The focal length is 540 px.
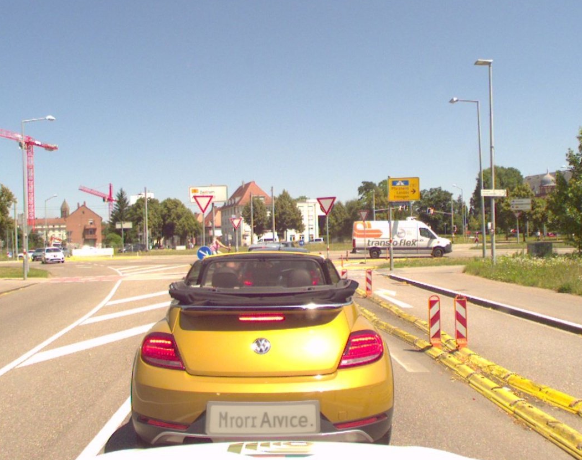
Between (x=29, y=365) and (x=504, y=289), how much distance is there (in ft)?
38.8

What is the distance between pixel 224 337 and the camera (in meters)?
3.46

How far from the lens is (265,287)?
4.64 m

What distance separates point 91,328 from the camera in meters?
9.84

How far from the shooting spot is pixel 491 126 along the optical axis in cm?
2127

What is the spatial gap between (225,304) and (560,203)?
78.8 ft

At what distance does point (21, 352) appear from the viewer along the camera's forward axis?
7735mm

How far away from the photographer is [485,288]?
14956 mm

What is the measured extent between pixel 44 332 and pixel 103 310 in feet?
10.1

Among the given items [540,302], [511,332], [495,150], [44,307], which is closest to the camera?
[511,332]

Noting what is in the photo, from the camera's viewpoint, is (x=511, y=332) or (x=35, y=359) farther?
(x=511, y=332)

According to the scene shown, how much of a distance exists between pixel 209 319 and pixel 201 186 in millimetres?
22420

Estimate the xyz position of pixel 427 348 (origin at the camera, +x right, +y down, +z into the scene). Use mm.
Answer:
(1827, 1590, 7384)

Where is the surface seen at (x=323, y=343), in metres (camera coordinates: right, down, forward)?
(0.20, 0.71, 3.41)

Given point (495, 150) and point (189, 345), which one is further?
point (495, 150)

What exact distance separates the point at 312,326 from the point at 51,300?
14.6 metres

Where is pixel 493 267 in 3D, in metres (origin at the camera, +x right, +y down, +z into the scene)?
(6.83, 1.28, 18.69)

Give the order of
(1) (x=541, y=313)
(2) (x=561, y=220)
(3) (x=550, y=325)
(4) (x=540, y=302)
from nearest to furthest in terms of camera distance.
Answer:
1. (3) (x=550, y=325)
2. (1) (x=541, y=313)
3. (4) (x=540, y=302)
4. (2) (x=561, y=220)

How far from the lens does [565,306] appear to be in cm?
1089

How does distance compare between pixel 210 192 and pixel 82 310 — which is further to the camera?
pixel 210 192

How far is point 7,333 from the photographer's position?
968cm

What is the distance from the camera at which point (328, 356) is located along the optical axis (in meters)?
3.33

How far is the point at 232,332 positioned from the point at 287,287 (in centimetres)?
65
